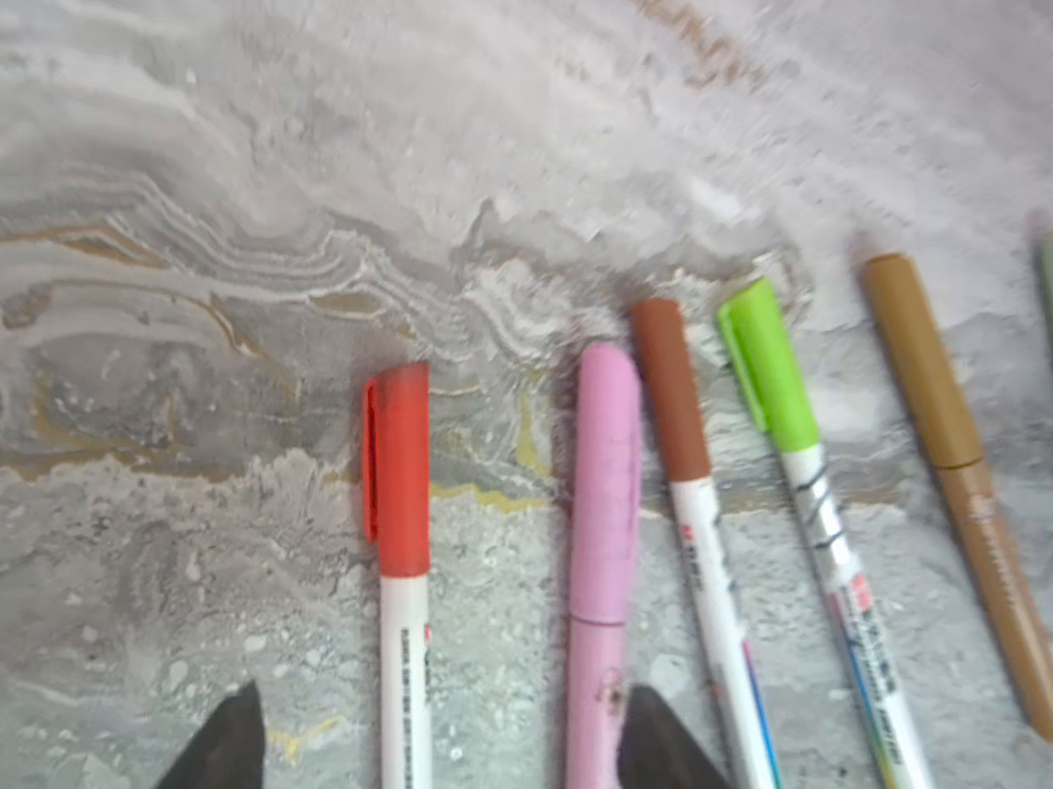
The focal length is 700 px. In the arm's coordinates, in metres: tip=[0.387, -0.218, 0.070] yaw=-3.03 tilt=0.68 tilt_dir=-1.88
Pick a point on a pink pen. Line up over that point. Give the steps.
Pink pen: pixel (606, 414)
Spot straight below the gripper: (357, 619)
Gap right in the image: about 0.055 m
Gap up in the image: about 0.041 m
Image right, in the arm's axes = (cos(yaw), sin(yaw)) = (cos(-3.03), sin(-3.03)) = (-0.994, -0.111)
Image up, in the arm's axes = (-sin(yaw), cos(yaw)) = (0.111, -0.994)
Move = gap right * image right + gap up * image up = 0.055 * (-0.994, -0.111) + 0.041 * (0.111, -0.994) = (-0.050, -0.047) m
New position = tip + move = (0.387, -0.218) + (-0.050, -0.047) = (0.337, -0.265) m
Distance to move = sqrt((-0.050)^2 + (-0.047)^2) = 0.069 m
Already lined up (within 0.02 m)? 0.069 >= 0.02, so no
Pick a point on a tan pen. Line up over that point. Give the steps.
Tan pen: pixel (896, 293)
Spot straight below the gripper: (357, 619)
Gap right in the image: about 0.147 m
Gap up in the image: about 0.073 m
Image right, in the arm's axes = (cos(yaw), sin(yaw)) = (cos(-3.03), sin(-3.03)) = (-0.994, -0.111)
Image up, in the arm's axes = (-sin(yaw), cos(yaw)) = (0.111, -0.994)
Move = gap right * image right + gap up * image up = 0.147 * (-0.994, -0.111) + 0.073 * (0.111, -0.994) = (-0.138, -0.089) m
New position = tip + move = (0.387, -0.218) + (-0.138, -0.089) = (0.249, -0.307) m
Distance to move = sqrt((-0.138)^2 + (-0.089)^2) = 0.164 m
Already lined up (within 0.02 m)? 0.164 >= 0.02, so no
